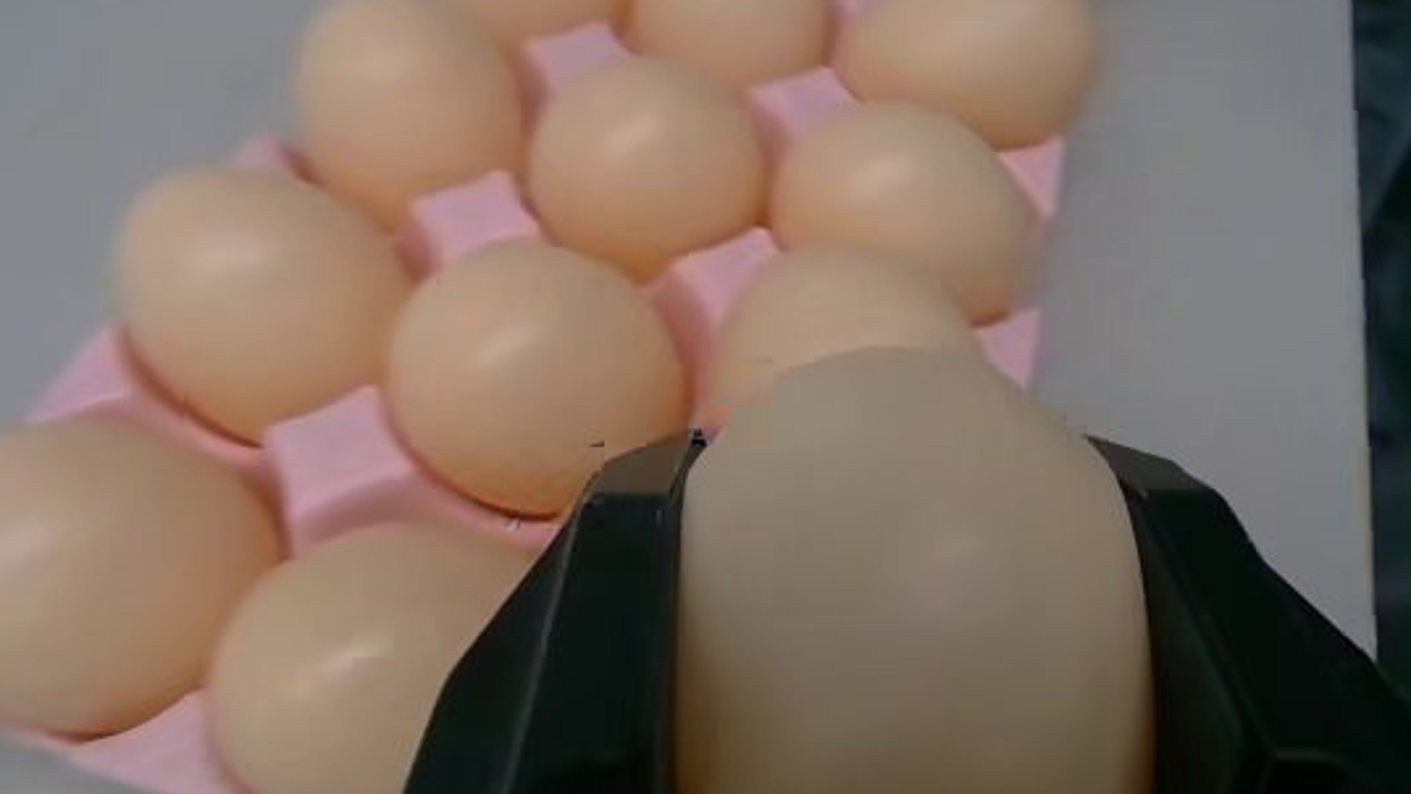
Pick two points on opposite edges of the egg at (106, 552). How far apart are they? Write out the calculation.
Actual span ≈ 3.8 cm
Edge pixels: (106, 421), (106, 732)
Span in pixels = 732 - 421 = 311 px
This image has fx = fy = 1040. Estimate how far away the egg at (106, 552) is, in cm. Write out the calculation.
Depth = focal length × actual span / span in pixels = 1040 × 3.8 / 311 = 12.7 cm
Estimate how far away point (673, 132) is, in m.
0.16
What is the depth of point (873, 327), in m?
0.13
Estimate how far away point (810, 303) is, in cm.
13.4
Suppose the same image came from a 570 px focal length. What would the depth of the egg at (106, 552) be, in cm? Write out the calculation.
Depth = focal length × actual span / span in pixels = 570 × 3.8 / 311 = 7.0 cm
